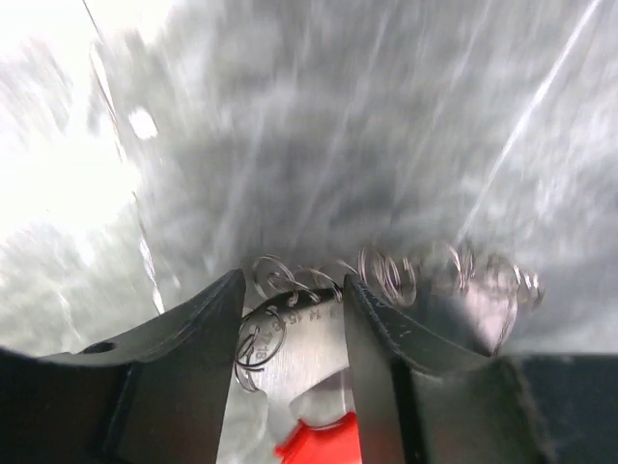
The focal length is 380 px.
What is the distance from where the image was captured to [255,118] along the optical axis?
0.13 m

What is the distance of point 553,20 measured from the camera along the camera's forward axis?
13.9 centimetres

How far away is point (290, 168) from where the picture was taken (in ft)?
0.46

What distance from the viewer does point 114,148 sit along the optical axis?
12.2 cm

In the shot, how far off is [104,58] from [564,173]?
192 mm

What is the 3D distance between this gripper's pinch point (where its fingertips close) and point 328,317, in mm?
28

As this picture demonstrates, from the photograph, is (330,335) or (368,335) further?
(330,335)

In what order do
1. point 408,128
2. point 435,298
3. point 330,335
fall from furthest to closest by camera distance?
point 435,298 → point 330,335 → point 408,128

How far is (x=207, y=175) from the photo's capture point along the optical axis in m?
0.13

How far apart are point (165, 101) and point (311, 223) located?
0.07m

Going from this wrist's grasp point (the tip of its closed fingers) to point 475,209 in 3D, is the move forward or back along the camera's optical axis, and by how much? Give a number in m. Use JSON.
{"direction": "forward", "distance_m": 0.022}

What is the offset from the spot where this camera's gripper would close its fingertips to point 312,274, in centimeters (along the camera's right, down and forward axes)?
(0.8, 0.0, 1.6)

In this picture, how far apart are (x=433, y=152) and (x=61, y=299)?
155 millimetres

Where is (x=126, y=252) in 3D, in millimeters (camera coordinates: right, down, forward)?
(-67, 7, 139)

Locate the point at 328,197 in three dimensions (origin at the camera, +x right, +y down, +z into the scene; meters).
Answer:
(0.008, -0.014, 0.150)

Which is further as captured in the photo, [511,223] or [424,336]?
[511,223]

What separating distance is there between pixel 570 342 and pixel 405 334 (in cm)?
22.0

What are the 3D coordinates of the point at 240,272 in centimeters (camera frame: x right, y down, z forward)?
(-2.6, 1.5, 14.6)

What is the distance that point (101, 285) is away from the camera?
14.3 centimetres

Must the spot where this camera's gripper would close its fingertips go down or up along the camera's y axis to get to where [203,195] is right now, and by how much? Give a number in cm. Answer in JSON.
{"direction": "up", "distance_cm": 3.2}

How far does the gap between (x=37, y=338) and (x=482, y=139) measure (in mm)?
195

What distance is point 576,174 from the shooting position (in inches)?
6.95

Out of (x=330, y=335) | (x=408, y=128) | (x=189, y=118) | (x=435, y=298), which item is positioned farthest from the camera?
(x=435, y=298)

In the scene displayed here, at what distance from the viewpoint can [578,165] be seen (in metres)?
0.17

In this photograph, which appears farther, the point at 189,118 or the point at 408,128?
the point at 408,128

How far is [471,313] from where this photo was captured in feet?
0.67

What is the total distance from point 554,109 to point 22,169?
20.0 cm
